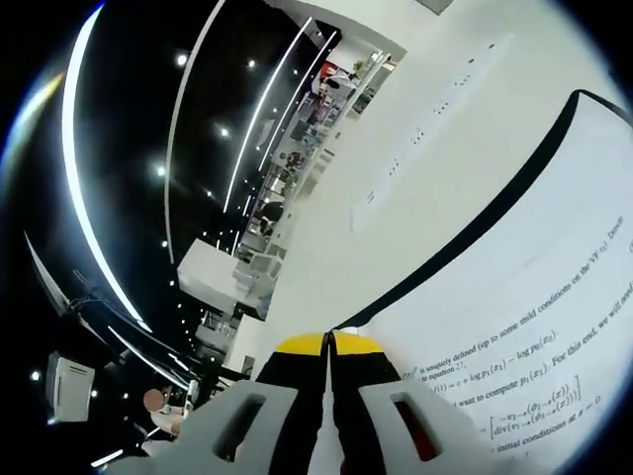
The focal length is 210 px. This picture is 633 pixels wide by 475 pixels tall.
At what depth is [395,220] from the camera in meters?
0.152

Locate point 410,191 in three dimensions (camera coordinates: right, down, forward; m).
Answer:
(0.066, -0.039, 0.147)

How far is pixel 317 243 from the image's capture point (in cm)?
35.2

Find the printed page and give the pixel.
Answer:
[514, 337]

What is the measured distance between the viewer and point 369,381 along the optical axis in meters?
0.061

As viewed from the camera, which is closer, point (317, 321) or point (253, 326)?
point (317, 321)

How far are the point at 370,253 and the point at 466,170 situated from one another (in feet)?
0.324

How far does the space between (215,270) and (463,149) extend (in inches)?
183.96

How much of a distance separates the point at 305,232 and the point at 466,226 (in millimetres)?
476

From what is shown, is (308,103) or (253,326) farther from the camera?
(308,103)

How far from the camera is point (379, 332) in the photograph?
0.316 feet

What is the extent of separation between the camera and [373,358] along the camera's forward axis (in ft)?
0.253

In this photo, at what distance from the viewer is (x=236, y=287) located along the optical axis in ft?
12.964

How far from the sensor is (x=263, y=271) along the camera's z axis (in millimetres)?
3264

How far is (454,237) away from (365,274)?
3.24 inches

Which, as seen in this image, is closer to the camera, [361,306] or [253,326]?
[361,306]

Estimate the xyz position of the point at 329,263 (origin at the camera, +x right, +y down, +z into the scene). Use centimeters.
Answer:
(0.7, 2.6, 24.9)

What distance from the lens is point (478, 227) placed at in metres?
0.075
